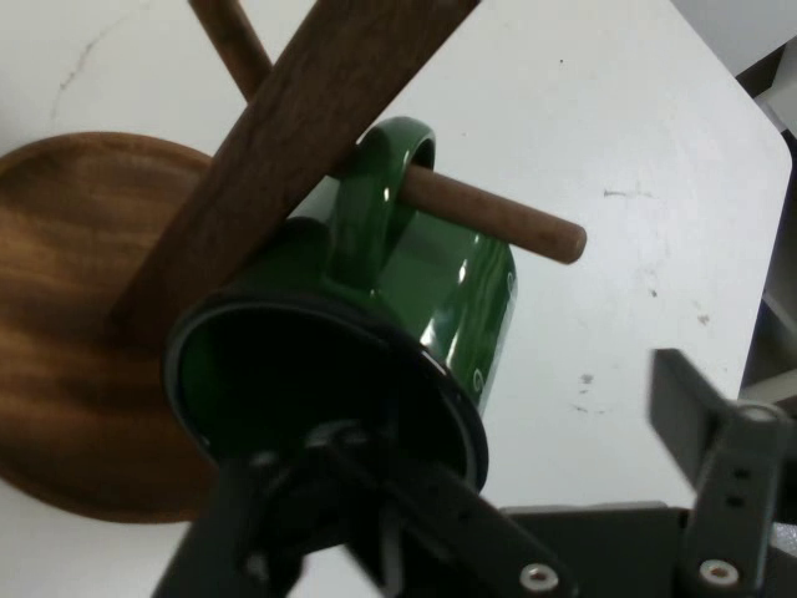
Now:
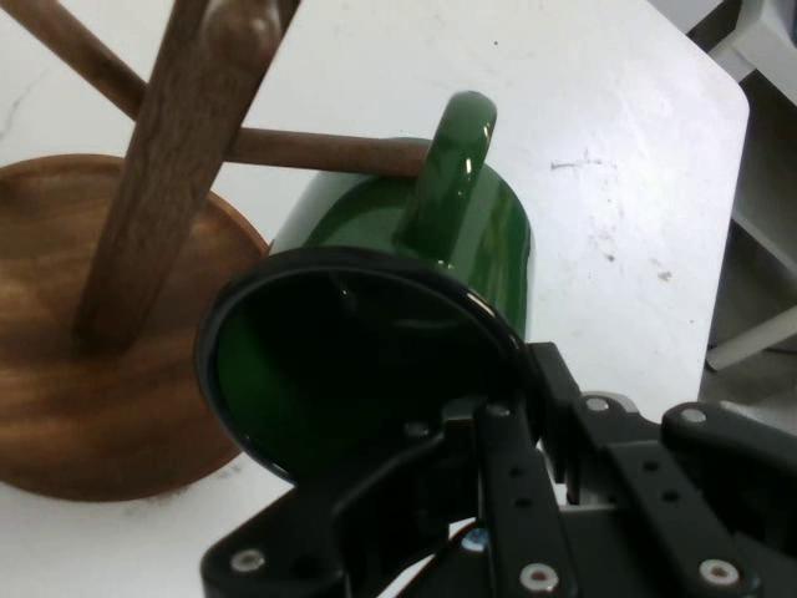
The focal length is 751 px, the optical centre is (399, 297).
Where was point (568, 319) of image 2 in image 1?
[608, 350]
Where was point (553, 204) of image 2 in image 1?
[603, 231]
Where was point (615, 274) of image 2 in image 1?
[657, 310]
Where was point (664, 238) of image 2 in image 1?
[705, 281]
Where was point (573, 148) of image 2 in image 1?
[626, 178]
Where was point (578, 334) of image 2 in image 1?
[616, 366]
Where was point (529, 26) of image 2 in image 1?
[595, 50]
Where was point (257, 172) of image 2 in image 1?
hidden
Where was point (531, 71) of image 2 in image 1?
[592, 94]
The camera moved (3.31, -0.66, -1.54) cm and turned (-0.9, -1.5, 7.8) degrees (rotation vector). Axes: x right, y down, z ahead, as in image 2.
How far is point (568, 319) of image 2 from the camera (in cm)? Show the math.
Same point in image 1: (608, 350)
Lens distortion: small
With the camera's turn undone = (608, 350) rotated by (0.9, 1.5, -7.8) degrees = (634, 308)
Disparity in x = 634 - 568 = 66 px
Pixels from centre = 634 - 399 = 235 px
Depth = (focal length * move right - pixels from centre * move ahead) / disparity = (751 * 3.31 - 235 * (-1.54)) / 66 = (2485.81 - (-361.9)) / 66 = 2847.71 / 66 = 43.1 cm
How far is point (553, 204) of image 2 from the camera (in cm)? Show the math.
Same point in image 1: (603, 231)
Lens distortion: small
With the camera's turn undone = (603, 231) rotated by (0.9, 1.5, -7.8) degrees = (613, 190)
Disparity in x = 613 - 553 = 60 px
Pixels from centre = 613 - 399 = 214 px
Depth = (focal length * move right - pixels from centre * move ahead) / disparity = (751 * 3.31 - 214 * (-1.54)) / 60 = (2485.81 - (-329.56)) / 60 = 2815.37 / 60 = 46.9 cm
